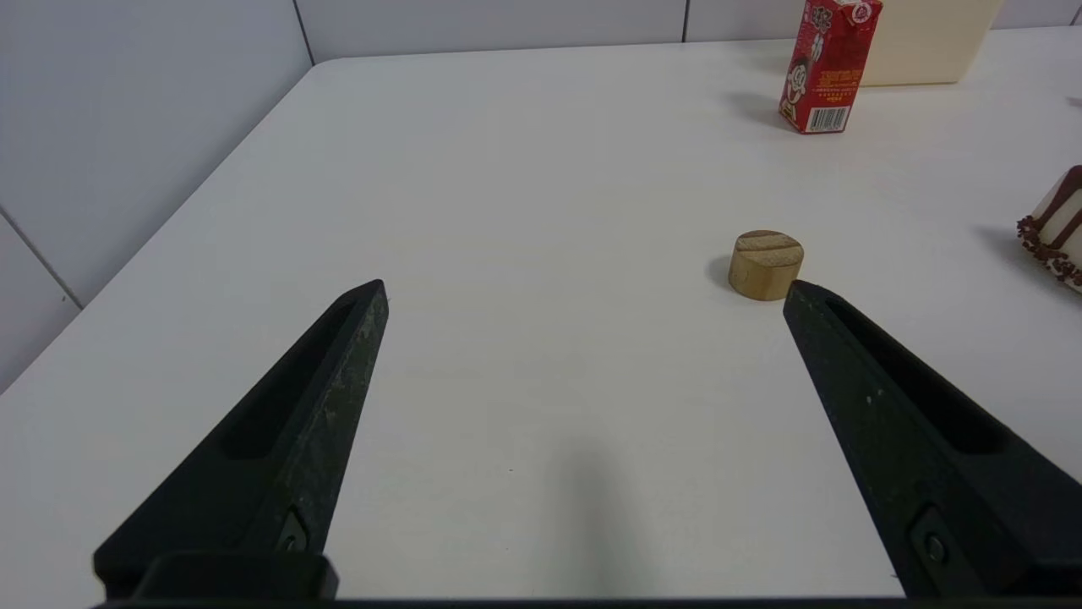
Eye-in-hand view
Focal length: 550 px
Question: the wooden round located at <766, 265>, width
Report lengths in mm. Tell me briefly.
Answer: About 31mm, judging by the image.

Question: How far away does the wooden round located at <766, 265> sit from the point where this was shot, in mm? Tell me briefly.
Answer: 252mm, roughly.

